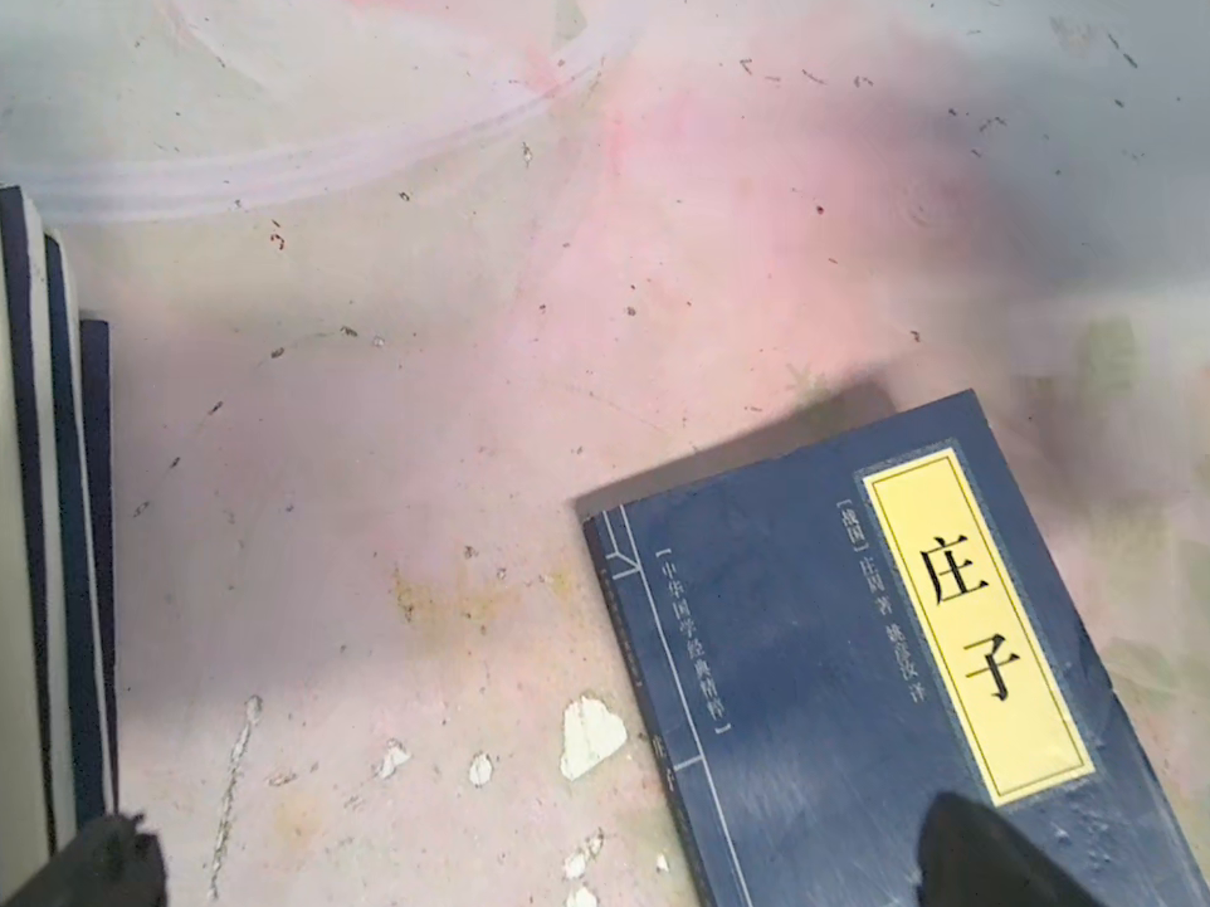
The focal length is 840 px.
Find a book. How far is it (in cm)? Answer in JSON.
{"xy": [863, 662], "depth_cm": 23.8}
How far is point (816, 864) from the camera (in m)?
0.222
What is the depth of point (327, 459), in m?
0.233
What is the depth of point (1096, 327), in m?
0.341
